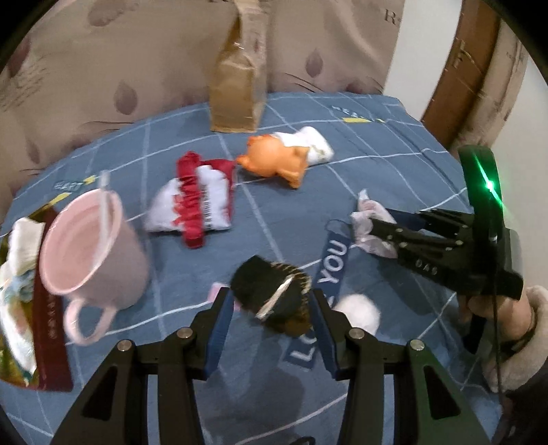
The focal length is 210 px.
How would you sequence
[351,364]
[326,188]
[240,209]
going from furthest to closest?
[326,188]
[240,209]
[351,364]

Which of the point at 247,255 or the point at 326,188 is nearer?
the point at 247,255

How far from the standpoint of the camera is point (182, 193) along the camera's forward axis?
20.7cm

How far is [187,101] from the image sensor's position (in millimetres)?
367

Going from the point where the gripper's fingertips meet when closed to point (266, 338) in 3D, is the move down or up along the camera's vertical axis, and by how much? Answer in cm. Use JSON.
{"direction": "down", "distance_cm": 4.9}

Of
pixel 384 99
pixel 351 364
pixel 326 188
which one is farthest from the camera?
pixel 384 99

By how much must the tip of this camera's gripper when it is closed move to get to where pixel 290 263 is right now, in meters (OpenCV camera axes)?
(0.019, -0.009, 0.066)

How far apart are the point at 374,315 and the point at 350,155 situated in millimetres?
252

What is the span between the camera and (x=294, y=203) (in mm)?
237

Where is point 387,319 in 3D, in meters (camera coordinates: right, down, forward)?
(0.113, 0.080, 0.168)

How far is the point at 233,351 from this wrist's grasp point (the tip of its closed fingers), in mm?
67

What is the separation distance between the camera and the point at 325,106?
0.398 metres

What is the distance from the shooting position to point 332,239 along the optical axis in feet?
0.703

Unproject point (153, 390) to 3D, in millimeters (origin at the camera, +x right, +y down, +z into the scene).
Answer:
(-97, 128, 119)

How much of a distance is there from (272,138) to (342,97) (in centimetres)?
38.5

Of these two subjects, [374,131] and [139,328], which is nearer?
[139,328]

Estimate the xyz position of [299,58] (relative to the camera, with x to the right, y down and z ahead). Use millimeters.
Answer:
(71, -424, 366)

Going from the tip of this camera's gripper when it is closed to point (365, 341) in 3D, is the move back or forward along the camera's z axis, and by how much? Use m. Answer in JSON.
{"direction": "back", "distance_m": 0.062}

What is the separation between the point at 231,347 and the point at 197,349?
0.306 feet

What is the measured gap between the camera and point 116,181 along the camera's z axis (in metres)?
0.244

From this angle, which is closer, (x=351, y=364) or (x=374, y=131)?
(x=351, y=364)

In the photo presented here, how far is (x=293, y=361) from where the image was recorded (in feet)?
0.485

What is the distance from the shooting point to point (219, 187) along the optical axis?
21.2 centimetres

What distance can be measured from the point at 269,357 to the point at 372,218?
0.167 m

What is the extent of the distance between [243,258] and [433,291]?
0.215m

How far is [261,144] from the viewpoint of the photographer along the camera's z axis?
0.226m

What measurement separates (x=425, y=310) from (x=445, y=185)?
0.283 m
